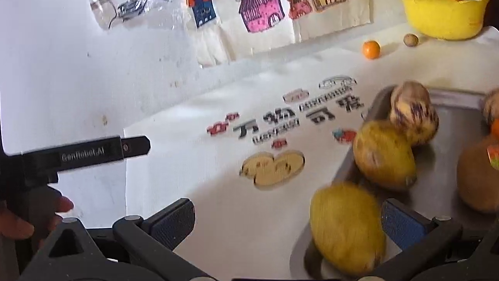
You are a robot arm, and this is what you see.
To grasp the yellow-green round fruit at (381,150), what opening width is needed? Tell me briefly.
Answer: Close to 2.1 inches.
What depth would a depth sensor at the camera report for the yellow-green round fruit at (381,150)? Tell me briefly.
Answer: Close to 9.4 inches.
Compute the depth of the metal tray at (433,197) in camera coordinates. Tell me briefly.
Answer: 9.2 inches.
